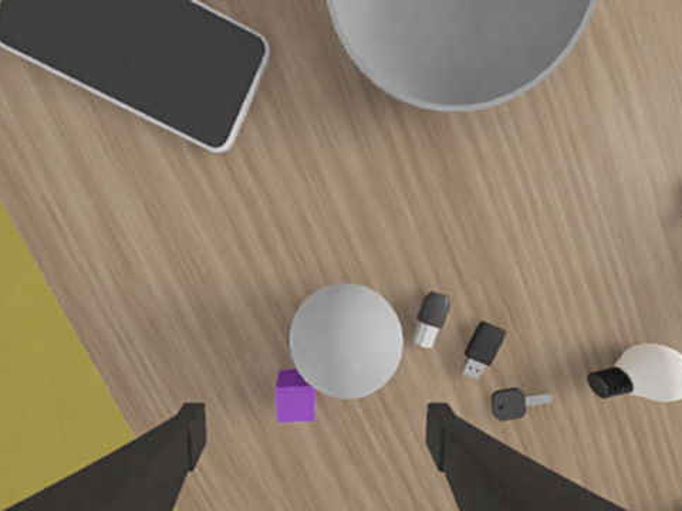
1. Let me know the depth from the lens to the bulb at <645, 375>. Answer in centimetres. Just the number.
22.9
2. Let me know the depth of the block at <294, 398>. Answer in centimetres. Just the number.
21.9
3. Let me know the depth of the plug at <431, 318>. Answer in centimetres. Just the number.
22.9
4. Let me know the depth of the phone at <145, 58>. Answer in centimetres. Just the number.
19.9
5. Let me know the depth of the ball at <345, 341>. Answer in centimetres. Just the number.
17.4
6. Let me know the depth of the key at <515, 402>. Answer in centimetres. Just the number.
25.3
